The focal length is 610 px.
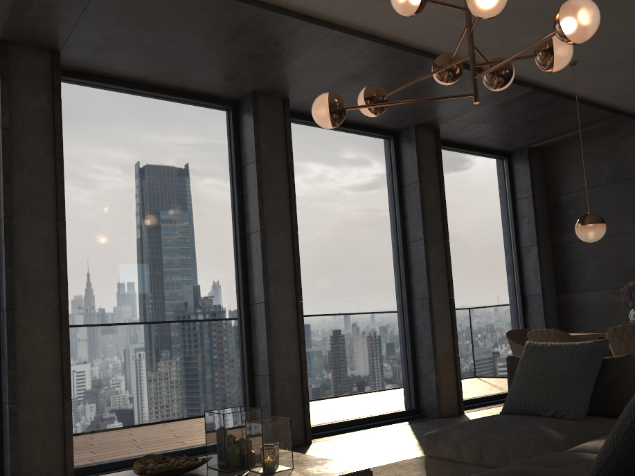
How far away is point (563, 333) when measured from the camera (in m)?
4.29

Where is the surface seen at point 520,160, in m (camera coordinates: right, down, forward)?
(2.49, -0.94, 7.58)

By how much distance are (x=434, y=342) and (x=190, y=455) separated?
2658 millimetres

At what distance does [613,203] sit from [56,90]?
5801mm

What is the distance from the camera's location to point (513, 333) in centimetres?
552

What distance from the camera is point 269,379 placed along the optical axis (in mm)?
4914

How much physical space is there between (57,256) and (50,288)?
0.23m

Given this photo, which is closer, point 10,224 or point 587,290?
point 10,224

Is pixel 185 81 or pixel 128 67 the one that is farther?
pixel 185 81

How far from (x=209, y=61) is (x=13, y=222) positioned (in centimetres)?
183

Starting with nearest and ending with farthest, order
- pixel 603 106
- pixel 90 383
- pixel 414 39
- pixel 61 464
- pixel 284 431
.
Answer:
pixel 284 431 < pixel 61 464 < pixel 90 383 < pixel 414 39 < pixel 603 106

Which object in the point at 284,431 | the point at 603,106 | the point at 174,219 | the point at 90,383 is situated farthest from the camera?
the point at 603,106

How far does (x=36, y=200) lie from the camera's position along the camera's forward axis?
4165 millimetres

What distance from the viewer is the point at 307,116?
19.5 feet

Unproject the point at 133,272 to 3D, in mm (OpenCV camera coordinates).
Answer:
(-1418, 272, 4730)

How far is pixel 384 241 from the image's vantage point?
6306 mm

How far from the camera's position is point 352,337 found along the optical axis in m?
5.86

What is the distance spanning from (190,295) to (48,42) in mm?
2075

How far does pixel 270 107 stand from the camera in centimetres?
542

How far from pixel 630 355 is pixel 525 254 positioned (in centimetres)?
441

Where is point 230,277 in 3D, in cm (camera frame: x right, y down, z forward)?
(-74, 34, 521)

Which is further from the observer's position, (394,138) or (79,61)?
(394,138)

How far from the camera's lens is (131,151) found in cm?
490
